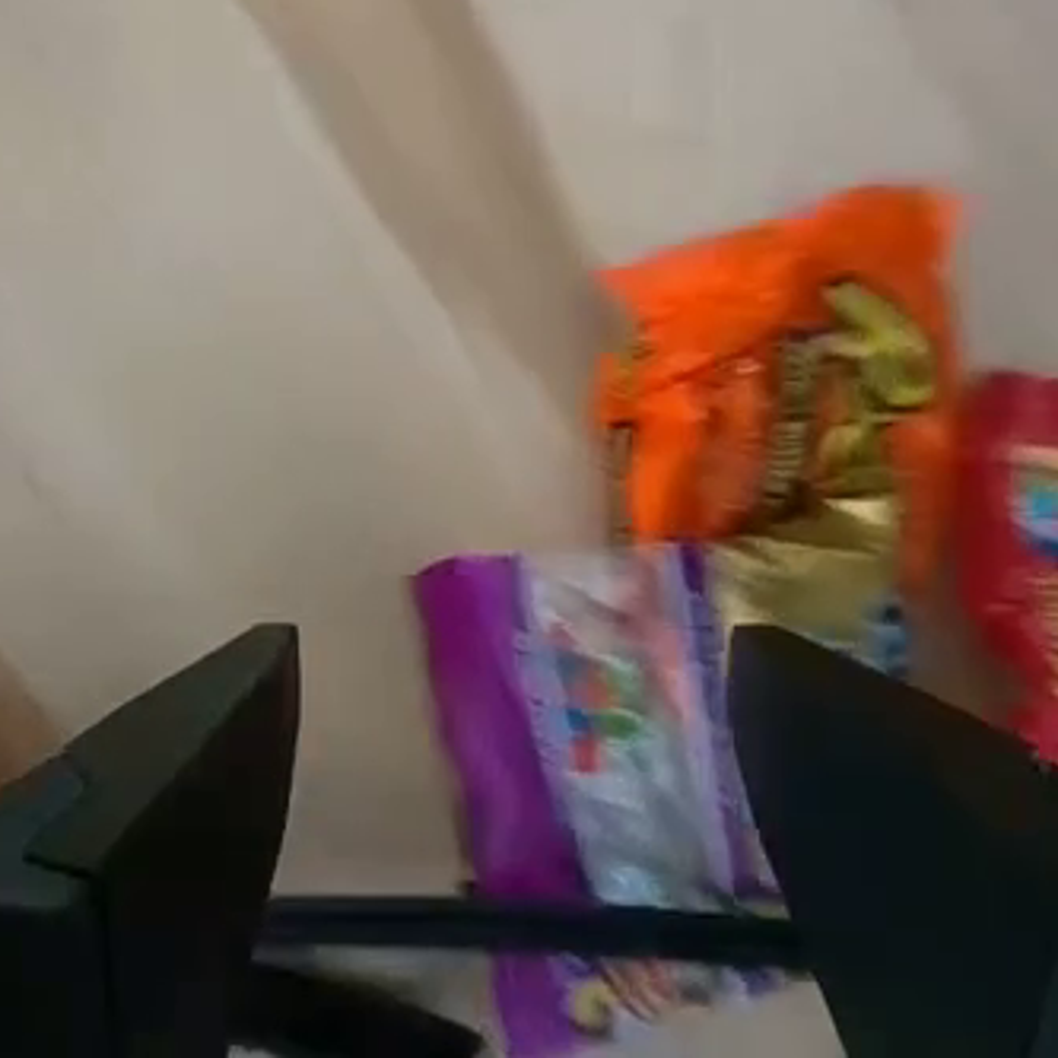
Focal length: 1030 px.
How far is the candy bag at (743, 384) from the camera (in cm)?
14.5
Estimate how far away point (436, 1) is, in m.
0.151
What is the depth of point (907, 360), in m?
0.142
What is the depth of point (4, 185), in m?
0.148
